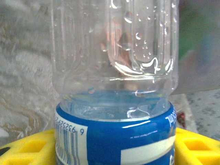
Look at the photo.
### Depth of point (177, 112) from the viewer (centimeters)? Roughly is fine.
approximately 48 centimeters

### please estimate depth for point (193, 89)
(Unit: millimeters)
approximately 299 millimeters

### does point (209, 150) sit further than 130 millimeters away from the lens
no

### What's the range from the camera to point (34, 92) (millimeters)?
approximately 220 millimeters

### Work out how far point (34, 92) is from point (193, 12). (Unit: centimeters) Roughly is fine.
approximately 28 centimeters

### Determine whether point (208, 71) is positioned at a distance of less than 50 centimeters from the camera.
yes

